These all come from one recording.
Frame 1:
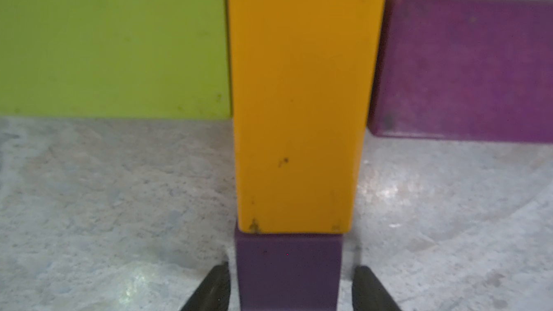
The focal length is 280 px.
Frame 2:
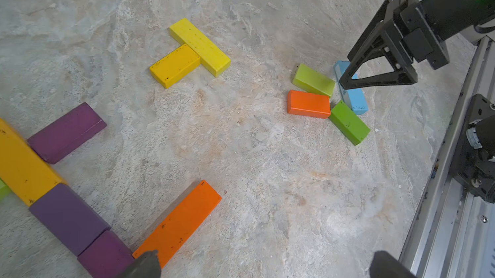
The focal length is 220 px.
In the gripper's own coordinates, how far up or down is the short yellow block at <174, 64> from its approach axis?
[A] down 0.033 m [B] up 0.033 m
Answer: B
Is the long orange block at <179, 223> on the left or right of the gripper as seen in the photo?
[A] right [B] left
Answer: B
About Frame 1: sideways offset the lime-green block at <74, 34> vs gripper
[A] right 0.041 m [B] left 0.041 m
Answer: B
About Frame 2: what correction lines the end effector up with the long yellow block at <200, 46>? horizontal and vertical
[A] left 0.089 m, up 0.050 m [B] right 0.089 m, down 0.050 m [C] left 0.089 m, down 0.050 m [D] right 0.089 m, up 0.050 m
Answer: A
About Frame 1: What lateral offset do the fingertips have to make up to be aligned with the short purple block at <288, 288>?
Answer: left 0.001 m
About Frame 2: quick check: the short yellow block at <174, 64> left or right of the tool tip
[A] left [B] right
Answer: A
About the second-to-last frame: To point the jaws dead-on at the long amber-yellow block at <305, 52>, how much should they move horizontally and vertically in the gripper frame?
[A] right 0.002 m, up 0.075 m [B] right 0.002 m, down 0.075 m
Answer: A
